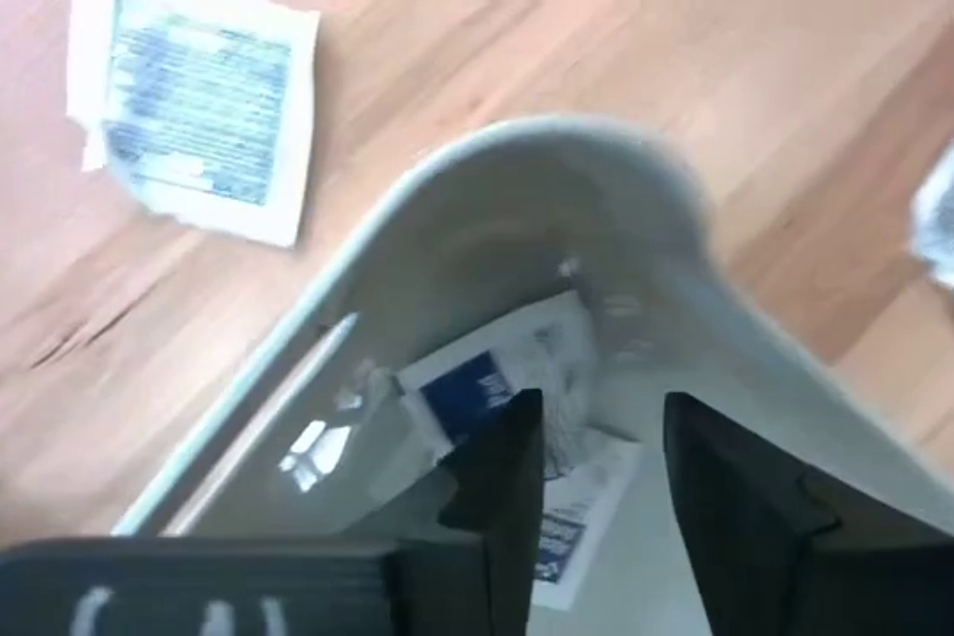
The blue-printed white packet near (530, 352) is located 0.04 m from the end effector's fingertips.
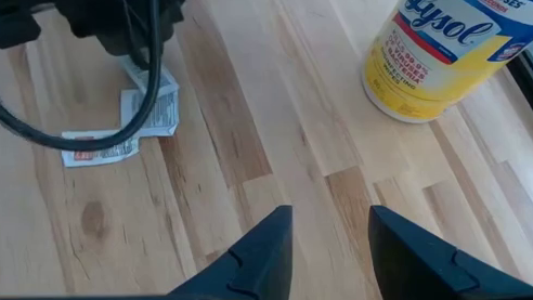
The small white packet near (75, 158) is located 0.28 m from the end effector's fingertips.
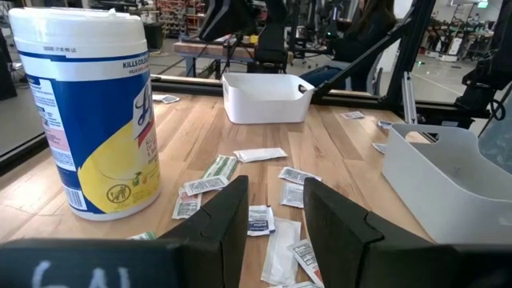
The white bin near (452, 187) is located 0.25 m from the end effector's fingertips.
